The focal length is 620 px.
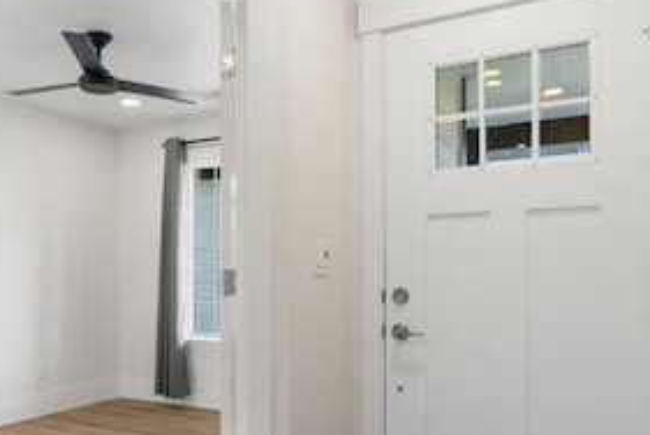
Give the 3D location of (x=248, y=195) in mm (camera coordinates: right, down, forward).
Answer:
(-257, -64, 2039)

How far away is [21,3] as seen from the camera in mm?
3120

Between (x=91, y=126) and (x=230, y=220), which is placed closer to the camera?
(x=230, y=220)

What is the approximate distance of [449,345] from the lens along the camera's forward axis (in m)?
2.38

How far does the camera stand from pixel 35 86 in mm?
4513

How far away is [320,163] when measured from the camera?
231 centimetres

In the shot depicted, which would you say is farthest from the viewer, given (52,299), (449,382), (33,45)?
(52,299)

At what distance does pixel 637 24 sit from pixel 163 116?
13.2 ft

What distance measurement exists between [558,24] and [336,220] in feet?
3.38

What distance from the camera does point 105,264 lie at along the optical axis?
5.55 m

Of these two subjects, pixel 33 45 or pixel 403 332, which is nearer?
pixel 403 332

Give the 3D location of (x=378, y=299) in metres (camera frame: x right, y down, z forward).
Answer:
(0.20, 0.34, 2.48)

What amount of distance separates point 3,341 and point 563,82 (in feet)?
14.0

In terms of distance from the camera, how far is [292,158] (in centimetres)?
211

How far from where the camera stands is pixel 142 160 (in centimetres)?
563

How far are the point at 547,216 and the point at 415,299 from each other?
561mm

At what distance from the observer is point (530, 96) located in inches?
92.8

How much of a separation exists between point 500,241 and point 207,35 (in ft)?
7.09

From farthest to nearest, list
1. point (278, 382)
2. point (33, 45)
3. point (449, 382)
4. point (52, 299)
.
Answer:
point (52, 299) > point (33, 45) > point (449, 382) > point (278, 382)

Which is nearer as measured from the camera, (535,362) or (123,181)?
(535,362)

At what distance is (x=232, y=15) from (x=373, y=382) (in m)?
1.46

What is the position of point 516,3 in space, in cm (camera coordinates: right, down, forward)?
(68, -75, 239)

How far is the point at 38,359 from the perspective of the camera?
4821 mm
